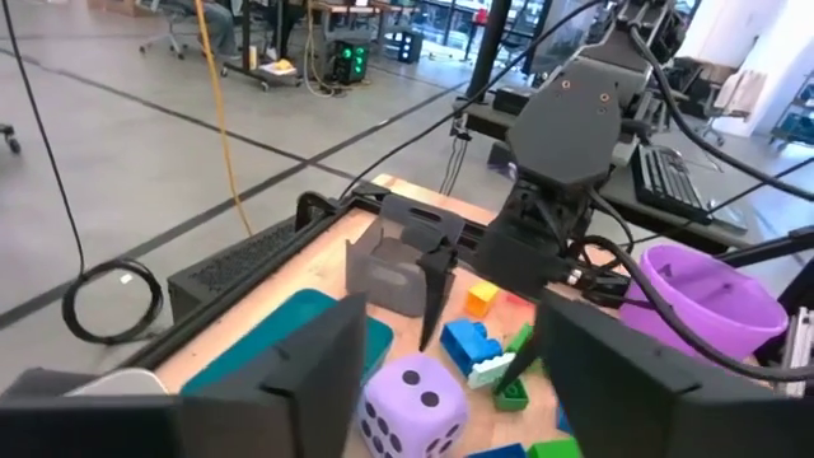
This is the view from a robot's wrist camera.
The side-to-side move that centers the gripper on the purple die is 8 mm left.
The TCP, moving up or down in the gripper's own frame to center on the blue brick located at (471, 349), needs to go 244 mm down.
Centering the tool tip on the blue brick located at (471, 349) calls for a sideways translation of 62 mm right.
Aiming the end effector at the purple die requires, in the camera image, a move down.
